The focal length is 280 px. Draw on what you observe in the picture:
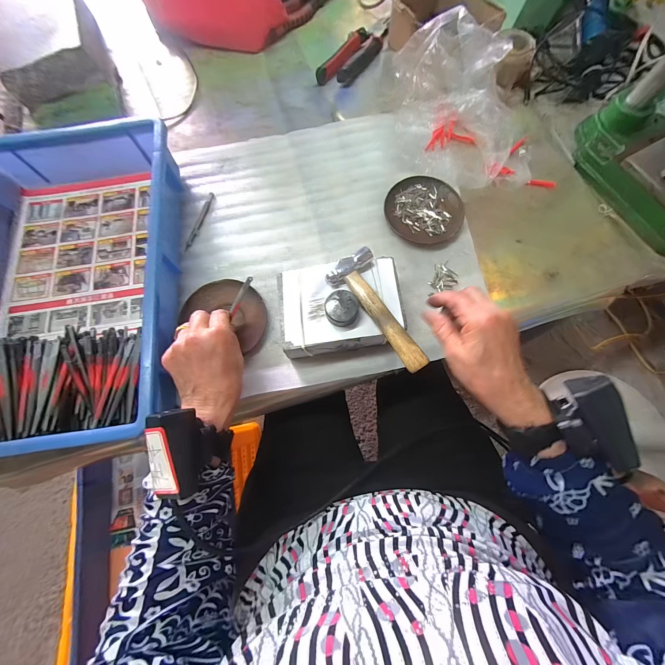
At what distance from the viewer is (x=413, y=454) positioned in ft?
1.340

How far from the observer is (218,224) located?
433mm

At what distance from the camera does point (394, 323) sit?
0.310 metres

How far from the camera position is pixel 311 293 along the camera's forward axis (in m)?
0.337

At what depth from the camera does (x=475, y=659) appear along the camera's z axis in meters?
0.158

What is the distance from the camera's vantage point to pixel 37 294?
0.410 meters

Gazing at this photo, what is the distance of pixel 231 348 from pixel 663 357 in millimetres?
1353

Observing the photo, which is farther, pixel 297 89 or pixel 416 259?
pixel 297 89

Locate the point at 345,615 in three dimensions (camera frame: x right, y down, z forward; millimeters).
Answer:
(9, 198, 198)

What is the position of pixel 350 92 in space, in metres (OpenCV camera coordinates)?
(0.032, -0.432, 0.508)

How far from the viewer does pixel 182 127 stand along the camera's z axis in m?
0.502

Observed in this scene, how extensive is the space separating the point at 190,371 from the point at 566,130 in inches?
28.06

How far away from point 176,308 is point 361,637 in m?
0.388

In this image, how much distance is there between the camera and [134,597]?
9.11 inches

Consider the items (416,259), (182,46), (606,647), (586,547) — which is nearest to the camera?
(606,647)

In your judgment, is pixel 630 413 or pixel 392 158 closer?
pixel 392 158

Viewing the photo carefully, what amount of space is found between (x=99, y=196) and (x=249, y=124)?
10.75 inches

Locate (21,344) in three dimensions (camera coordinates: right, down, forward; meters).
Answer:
(-0.341, 0.013, 0.309)

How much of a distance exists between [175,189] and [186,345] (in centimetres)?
27.5

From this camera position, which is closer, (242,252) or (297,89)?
(242,252)

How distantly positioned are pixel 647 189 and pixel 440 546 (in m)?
0.553

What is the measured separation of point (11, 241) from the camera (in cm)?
42.3

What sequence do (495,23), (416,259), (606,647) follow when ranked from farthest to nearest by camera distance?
(495,23), (416,259), (606,647)
